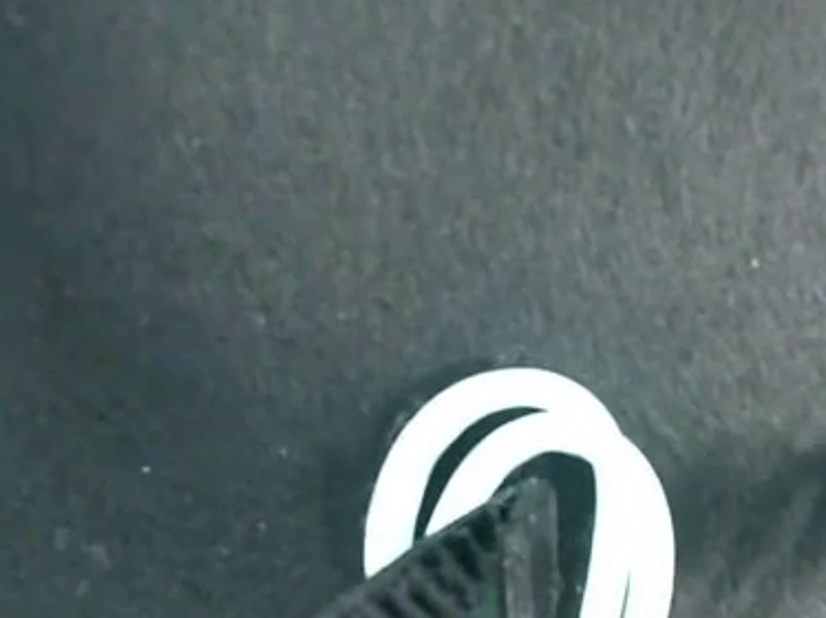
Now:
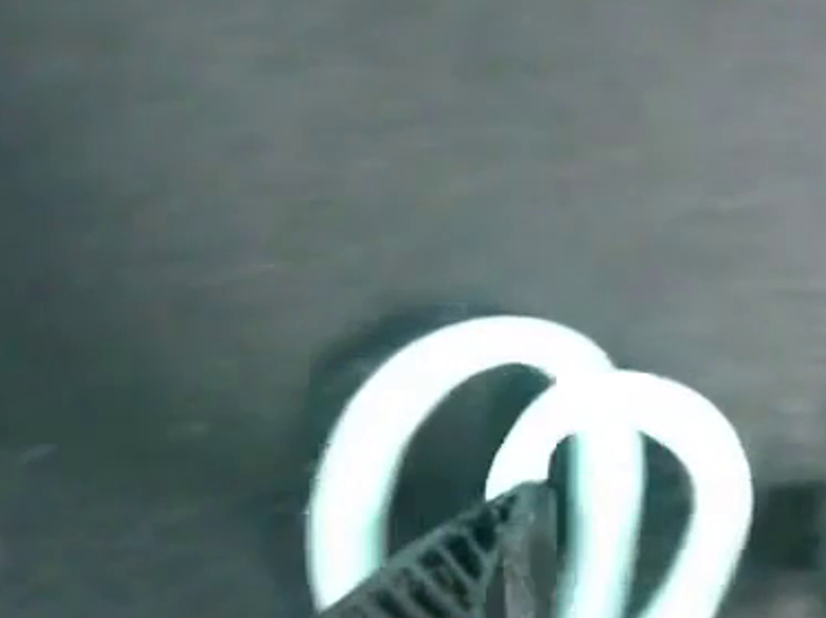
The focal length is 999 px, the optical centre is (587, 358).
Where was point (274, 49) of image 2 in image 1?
[313, 166]
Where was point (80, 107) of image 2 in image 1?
[168, 210]
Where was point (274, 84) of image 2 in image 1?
[313, 192]
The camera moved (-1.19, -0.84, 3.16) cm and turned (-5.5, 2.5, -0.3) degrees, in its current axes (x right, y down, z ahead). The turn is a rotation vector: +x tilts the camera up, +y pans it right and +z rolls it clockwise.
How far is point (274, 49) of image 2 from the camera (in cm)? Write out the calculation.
In image 1: (313, 166)
Lens distortion: small
Corrected for the turn = (313, 166) rotated by (5.5, -2.5, 0.3) degrees = (260, 59)
Shift in x = 260 - 274 = -14 px
Pixels from centre = 260 - 587 = -327 px
Depth = (focal length * move right - pixels from centre * move ahead) / shift = (999 * (-1.19) - (-327) * 3.16) / (-14) = (-1188.81 - (-1033.32)) / (-14) = -155.49 / (-14) = 11.1 cm
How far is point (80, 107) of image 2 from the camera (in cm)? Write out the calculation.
In image 1: (168, 210)
Lens distortion: small
Corrected for the turn = (168, 210) rotated by (5.5, -2.5, 0.3) degrees = (108, 104)
Shift in x = 108 - 80 = 28 px
Pixels from centre = 108 - 587 = -479 px
Depth = (focal length * move right - pixels from centre * move ahead) / shift = (999 * (-1.19) - (-479) * 3.16) / 28 = (-1188.81 - (-1513.64)) / 28 = 324.83 / 28 = 11.6 cm
